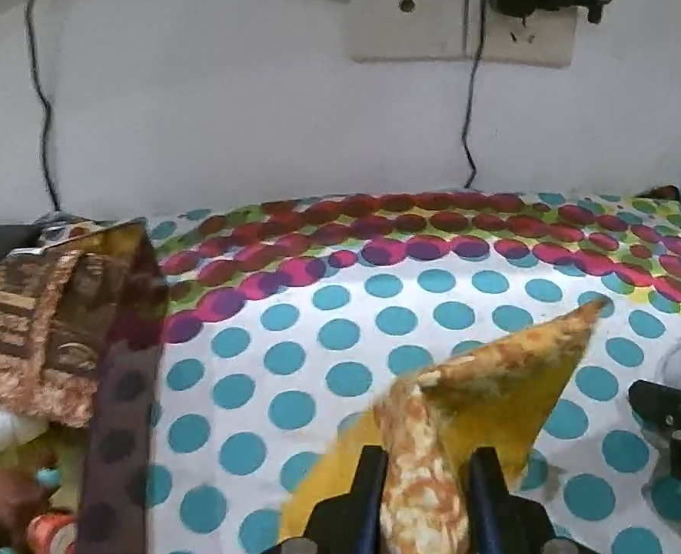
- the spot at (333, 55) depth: 33.5 centimeters
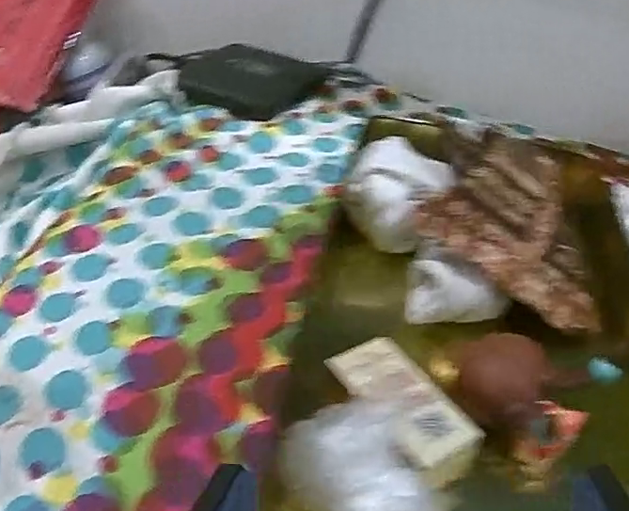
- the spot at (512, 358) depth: 22.5 centimeters
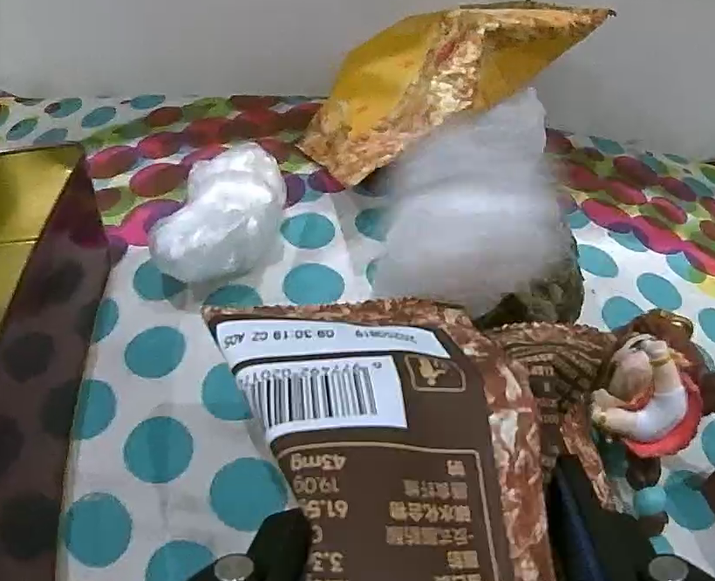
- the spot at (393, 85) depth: 23.9 centimeters
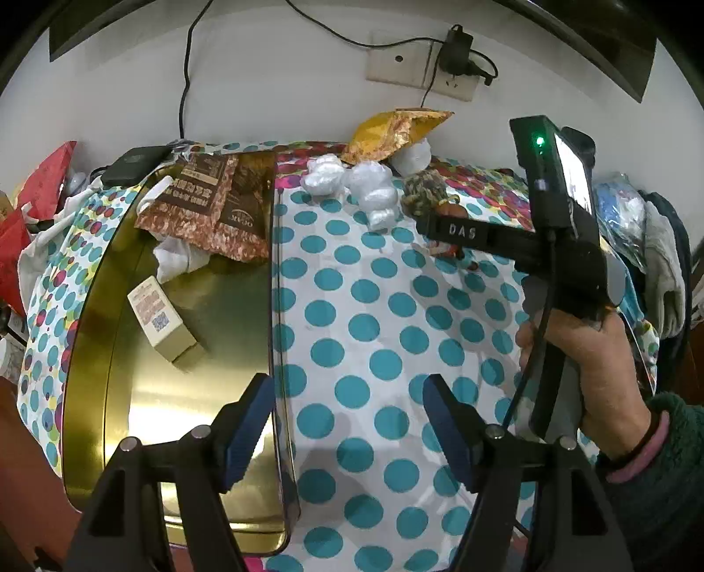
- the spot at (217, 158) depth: 20.0 centimeters
